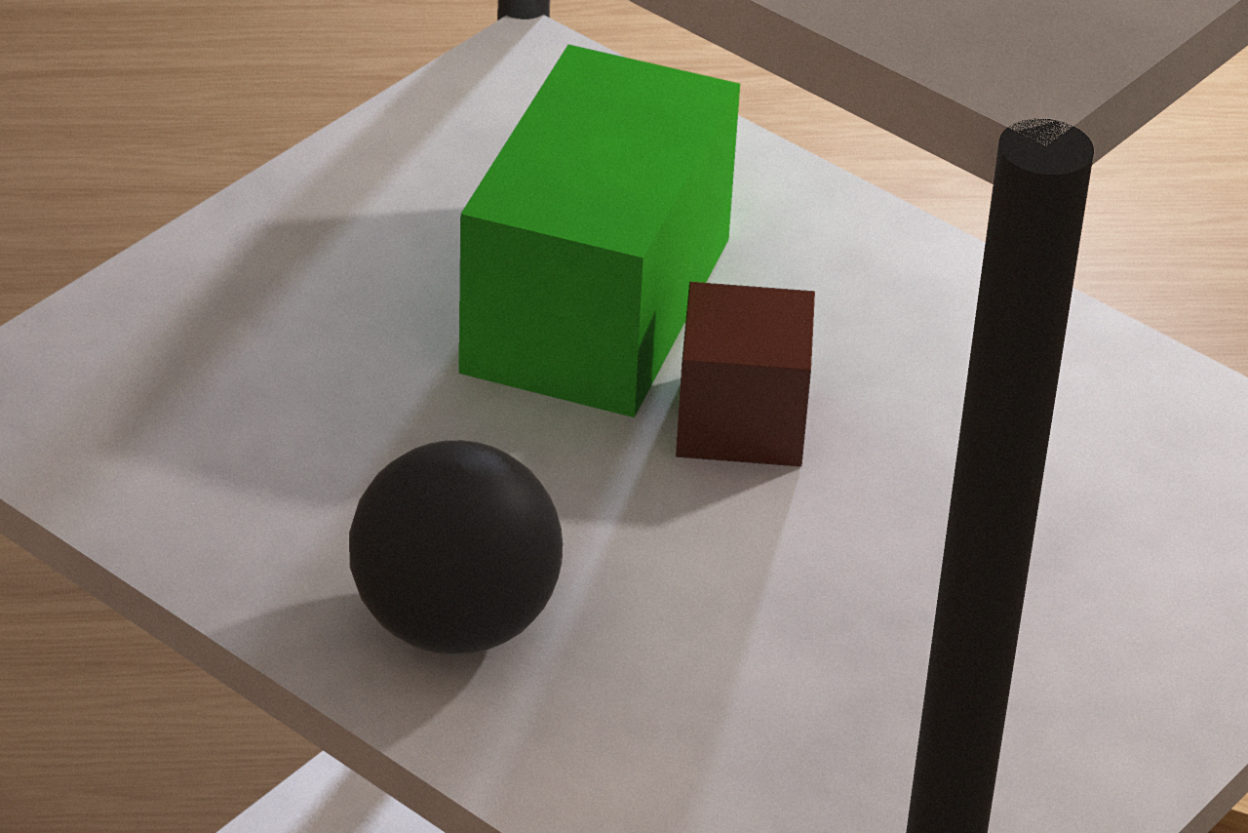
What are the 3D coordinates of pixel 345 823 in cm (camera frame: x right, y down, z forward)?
(-10.1, 14.7, 126.6)

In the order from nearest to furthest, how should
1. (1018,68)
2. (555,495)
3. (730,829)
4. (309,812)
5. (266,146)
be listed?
(1018,68)
(730,829)
(555,495)
(309,812)
(266,146)

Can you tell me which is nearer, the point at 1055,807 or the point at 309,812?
the point at 1055,807

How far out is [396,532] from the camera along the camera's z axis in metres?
0.903

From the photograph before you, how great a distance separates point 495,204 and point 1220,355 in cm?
60.0

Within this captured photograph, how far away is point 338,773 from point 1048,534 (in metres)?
0.389

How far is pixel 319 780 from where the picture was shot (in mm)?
1282

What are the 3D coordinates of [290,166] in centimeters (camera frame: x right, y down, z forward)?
(-10.5, -7.9, 110.0)

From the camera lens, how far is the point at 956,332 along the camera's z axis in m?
1.050

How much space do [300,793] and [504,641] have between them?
37.4 cm

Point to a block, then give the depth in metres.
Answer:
(745,374), 0.980 metres

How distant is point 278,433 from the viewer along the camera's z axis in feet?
3.290

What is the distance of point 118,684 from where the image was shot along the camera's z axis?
1335 mm

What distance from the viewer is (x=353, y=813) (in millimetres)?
1271

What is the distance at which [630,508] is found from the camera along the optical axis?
98.4 cm

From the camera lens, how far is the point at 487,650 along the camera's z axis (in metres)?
0.939

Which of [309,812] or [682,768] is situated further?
[309,812]
